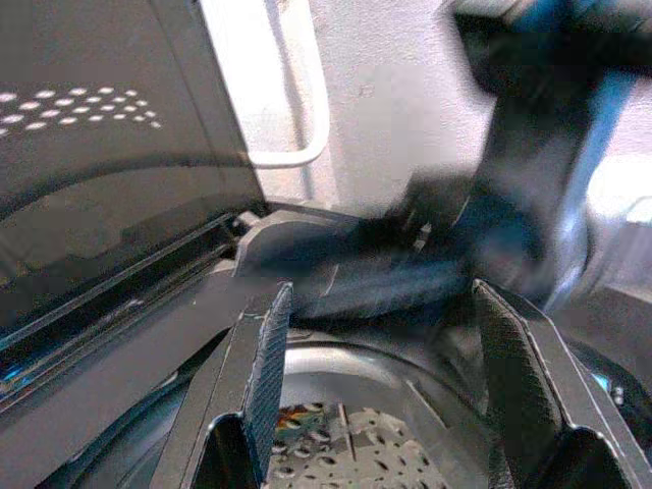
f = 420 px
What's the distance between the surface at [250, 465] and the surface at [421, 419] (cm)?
36.3
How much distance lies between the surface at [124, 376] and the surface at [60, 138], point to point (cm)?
19.6
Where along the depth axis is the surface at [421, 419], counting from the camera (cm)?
39.5
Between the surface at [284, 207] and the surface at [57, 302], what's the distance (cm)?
22.6
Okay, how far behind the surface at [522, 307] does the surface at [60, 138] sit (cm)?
21.6
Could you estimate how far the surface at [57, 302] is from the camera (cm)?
31.7
